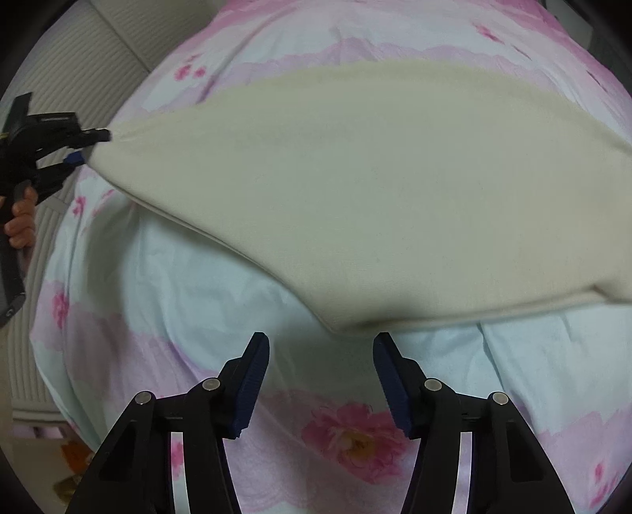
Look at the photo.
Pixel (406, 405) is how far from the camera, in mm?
Roughly 71 mm from the viewpoint.
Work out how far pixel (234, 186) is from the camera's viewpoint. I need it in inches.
It's about 7.3 in away.
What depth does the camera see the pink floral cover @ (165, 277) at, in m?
The pink floral cover @ (165, 277) sits about 0.218 m away.
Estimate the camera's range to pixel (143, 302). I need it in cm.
The camera is 21.9 cm from pixel (143, 302).
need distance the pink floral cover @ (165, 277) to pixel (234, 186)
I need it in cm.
Somewhere around 12.2 cm.
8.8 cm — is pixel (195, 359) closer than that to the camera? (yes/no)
no
